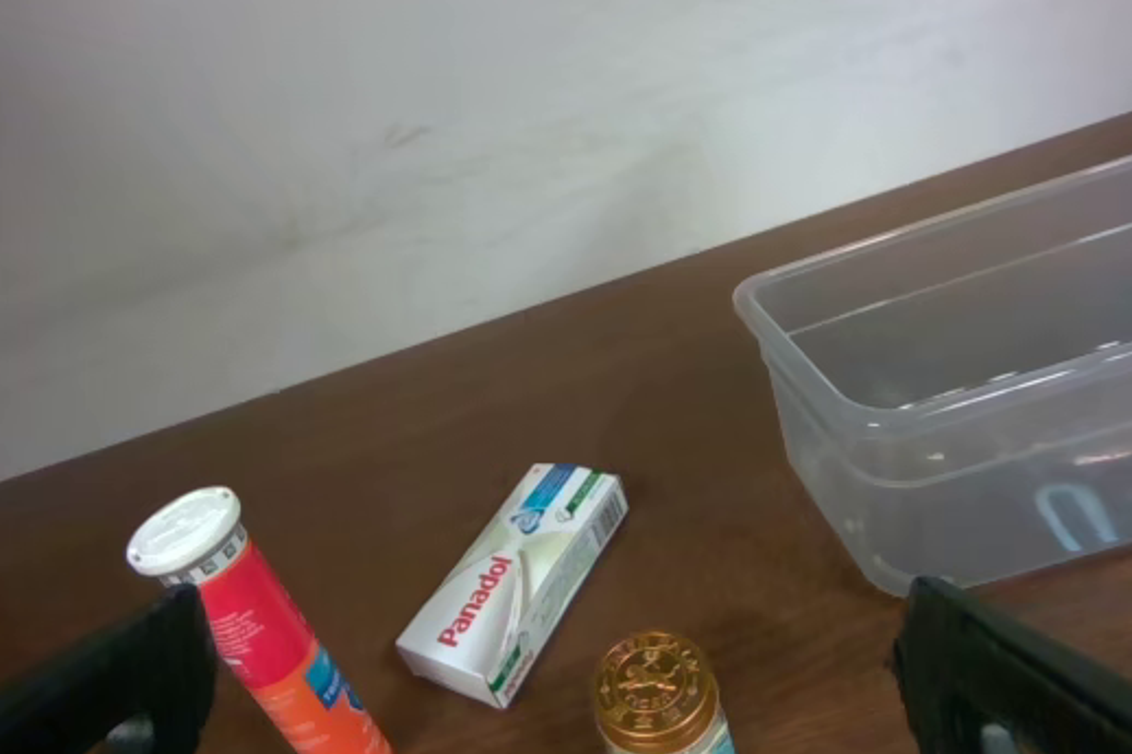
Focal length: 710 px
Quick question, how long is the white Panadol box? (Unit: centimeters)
Roughly 11.7 centimeters.

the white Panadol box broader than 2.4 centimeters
Yep.

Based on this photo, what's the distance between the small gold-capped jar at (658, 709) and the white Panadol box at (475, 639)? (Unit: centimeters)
Roughly 10.2 centimeters.

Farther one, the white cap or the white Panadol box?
The white Panadol box.

